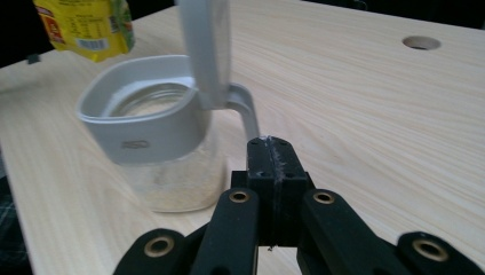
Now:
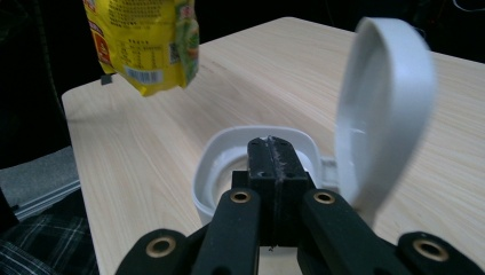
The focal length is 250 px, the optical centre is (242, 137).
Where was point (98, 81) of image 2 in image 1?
[24, 62]
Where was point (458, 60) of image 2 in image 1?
[372, 15]
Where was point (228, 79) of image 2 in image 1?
[162, 48]
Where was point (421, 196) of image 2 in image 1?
[326, 123]
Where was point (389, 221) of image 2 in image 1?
[297, 145]
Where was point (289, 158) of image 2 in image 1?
on the gripper
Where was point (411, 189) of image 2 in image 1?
[318, 119]
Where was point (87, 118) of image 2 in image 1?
[11, 96]
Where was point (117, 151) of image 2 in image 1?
[44, 122]
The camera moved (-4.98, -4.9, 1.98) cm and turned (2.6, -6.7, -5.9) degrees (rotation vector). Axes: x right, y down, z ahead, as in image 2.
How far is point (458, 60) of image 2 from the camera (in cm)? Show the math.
Match in image 1: (372, 15)
Lens distortion: small
Corrected for the turn = (372, 15) rotated by (-2.6, 6.7, 5.9) degrees = (421, 36)
Parallax in x = 421 − 458 = -37 px
Pixels from centre = 421 − 242 = 179 px
Depth = (focal length × move right − pixels from centre × move ahead) ÷ parallax = (250 × (-4.98) − 179 × 1.98) ÷ (-37) = (-1245 − 354.42) ÷ (-37) = -1599.42 ÷ (-37) = 43.2 cm
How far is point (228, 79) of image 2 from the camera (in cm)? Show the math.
Match in image 1: (162, 48)
Lens distortion: small
Corrected for the turn = (162, 48) rotated by (-2.6, 6.7, 5.9) degrees = (203, 57)
Parallax in x = 203 − 228 = -25 px
Pixels from centre = 203 − 242 = -39 px
Depth = (focal length × move right − pixels from centre × move ahead) ÷ parallax = (250 × (-4.98) − (-39) × 1.98) ÷ (-25) = (-1245 − (-77.22)) ÷ (-25) = -1167.78 ÷ (-25) = 46.7 cm
